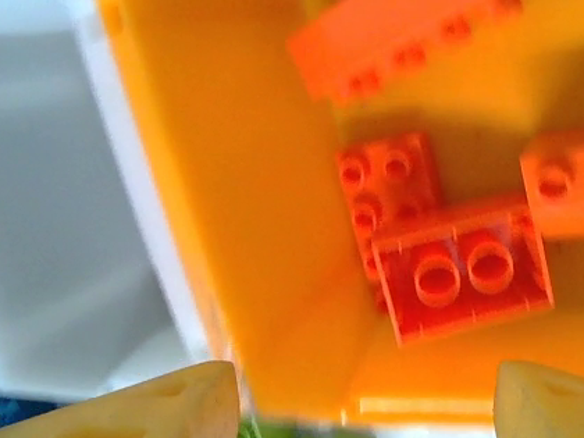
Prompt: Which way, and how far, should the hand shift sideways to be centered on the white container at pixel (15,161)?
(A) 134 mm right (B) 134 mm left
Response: (B)

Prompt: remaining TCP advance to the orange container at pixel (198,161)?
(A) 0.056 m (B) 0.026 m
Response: (A)

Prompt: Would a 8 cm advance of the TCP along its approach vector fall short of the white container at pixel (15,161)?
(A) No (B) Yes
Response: (B)

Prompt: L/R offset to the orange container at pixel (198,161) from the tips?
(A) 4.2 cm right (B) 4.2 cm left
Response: (B)

